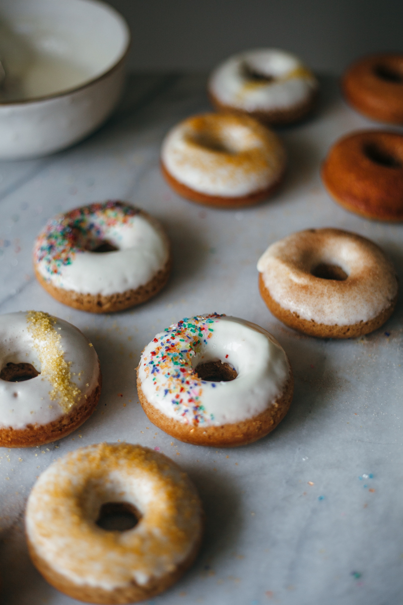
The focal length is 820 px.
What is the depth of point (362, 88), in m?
0.618
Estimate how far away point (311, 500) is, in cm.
39.7
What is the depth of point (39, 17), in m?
0.603
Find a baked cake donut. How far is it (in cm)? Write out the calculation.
Pixel: (214, 381)
Edge pixels: (137, 375), (293, 387)
Apparent size = √((293 − 137)² + (387 − 375)²) = 156 px
True size ≈ 7.9 cm
Depth = focal length × true size ÷ apparent size = 820 × 7.9 ÷ 156 = 41.5 cm
